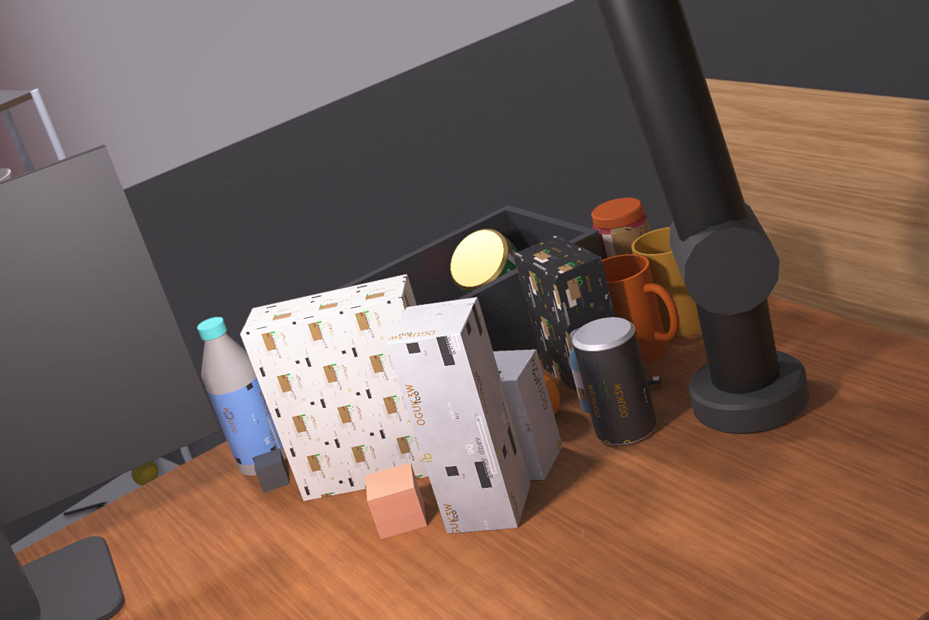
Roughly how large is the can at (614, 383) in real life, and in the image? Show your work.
Actual span ~ 13.4 cm
Edge pixels: (600, 319), (628, 444)
Span in the image = sqrt((628 - 600)**2 + (444 - 319)**2) = 128 px
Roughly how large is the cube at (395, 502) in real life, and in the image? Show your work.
Actual span ~ 6.6 cm
Edge pixels: (386, 470), (404, 532)
Span in the image = sqrt((404 - 386)**2 + (532 - 470)**2) = 65 px
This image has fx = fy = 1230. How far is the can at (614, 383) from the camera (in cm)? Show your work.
Distance = focal length * actual span / span in the image = 1230 * 13.4 / 128 = 128.8 cm
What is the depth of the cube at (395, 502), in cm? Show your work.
Distance = focal length * actual span / span in the image = 1230 * 6.6 / 65 = 124.9 cm
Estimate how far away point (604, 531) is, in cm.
116.5
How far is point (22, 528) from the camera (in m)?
3.074
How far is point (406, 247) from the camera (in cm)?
413.2
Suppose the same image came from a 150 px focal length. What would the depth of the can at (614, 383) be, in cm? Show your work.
Distance = focal length * actual span / span in the image = 150 * 13.4 / 128 = 15.7 cm
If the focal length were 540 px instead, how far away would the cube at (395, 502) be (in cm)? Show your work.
Distance = focal length * actual span / span in the image = 540 * 6.6 / 65 = 54.8 cm
